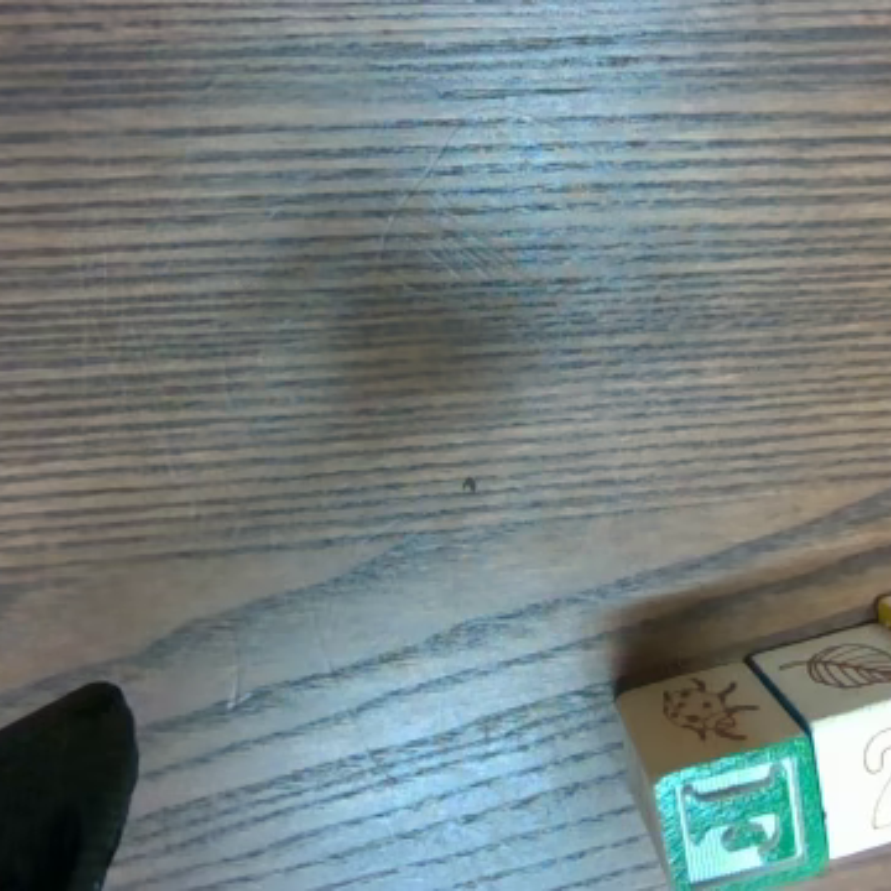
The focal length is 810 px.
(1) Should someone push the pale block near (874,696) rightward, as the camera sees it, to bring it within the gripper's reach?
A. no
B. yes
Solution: A
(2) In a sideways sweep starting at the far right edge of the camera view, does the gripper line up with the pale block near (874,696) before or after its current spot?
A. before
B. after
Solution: A
